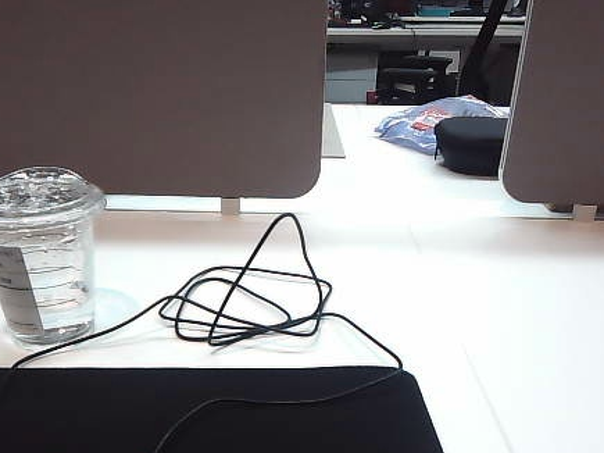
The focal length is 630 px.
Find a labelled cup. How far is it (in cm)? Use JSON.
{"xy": [35, 254], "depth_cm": 42.0}
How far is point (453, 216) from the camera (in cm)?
74.5
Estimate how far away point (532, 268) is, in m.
0.611
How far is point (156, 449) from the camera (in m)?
0.356
